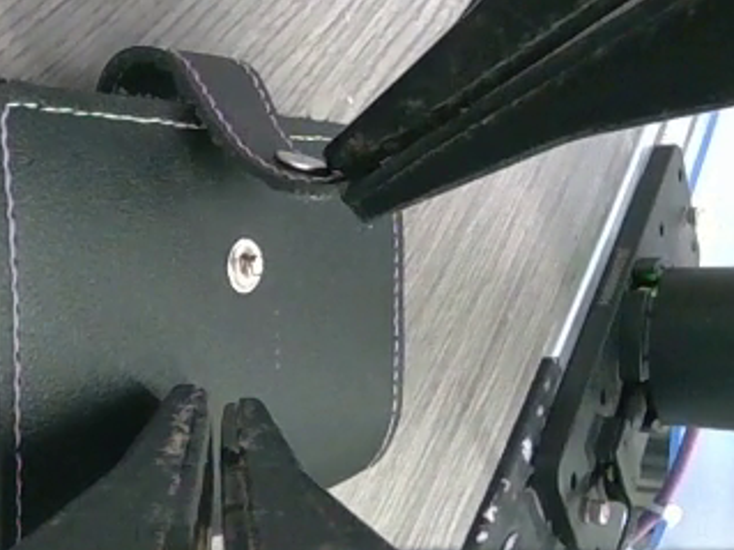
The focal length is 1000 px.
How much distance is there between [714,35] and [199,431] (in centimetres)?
7.3

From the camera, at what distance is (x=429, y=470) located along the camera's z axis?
0.273 metres

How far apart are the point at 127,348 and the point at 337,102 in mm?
111

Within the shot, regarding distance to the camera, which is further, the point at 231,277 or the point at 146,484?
the point at 231,277

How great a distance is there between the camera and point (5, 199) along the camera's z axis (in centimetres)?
11.8

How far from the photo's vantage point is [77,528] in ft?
0.288

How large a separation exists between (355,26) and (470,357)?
0.107 meters

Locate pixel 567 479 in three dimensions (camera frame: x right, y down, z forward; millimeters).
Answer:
(64, 68, 339)

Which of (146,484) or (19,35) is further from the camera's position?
(19,35)

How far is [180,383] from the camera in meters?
0.147

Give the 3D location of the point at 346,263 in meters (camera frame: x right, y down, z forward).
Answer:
(-0.004, -0.002, 0.184)

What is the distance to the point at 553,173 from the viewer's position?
0.355 m

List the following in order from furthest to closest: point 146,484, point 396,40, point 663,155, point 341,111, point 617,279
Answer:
point 663,155 → point 617,279 → point 396,40 → point 341,111 → point 146,484

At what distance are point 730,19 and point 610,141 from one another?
31.8 centimetres

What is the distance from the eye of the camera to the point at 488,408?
0.308m

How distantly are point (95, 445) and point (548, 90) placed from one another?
0.073 meters

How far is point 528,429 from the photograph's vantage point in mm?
333

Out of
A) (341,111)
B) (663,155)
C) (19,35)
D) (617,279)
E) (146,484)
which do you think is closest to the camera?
(146,484)

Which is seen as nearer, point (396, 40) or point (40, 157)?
point (40, 157)

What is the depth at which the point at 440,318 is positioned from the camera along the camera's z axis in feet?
0.914

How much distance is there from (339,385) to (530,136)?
7.6cm

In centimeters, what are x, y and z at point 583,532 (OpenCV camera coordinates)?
(7.3, 8.9, 35.4)

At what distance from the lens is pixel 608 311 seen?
38.2 cm
